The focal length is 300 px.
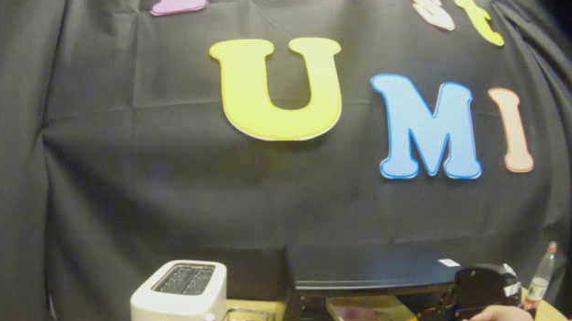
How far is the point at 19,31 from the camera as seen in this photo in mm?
522

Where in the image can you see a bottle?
[540,280]

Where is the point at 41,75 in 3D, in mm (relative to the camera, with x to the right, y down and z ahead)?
(-678, -329, 623)

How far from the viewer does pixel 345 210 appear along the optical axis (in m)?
0.774

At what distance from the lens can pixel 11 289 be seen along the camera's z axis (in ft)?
1.298

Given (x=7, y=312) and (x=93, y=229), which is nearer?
(x=7, y=312)

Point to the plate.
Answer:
(370, 316)

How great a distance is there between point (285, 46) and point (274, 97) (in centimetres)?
19.1

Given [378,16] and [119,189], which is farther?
[378,16]

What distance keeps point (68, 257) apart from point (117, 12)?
96.2 cm

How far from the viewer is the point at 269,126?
0.768 metres

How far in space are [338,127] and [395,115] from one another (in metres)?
0.191

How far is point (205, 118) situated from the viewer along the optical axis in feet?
2.487

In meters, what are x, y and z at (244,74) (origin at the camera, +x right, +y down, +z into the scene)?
(-0.097, -0.268, 0.782)

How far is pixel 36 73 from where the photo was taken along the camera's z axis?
0.598 meters

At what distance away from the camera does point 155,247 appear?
716 millimetres

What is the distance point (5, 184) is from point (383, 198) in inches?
38.23

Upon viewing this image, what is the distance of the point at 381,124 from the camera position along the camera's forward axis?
0.804 metres

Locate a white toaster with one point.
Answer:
[176, 316]

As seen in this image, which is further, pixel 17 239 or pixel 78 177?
pixel 78 177
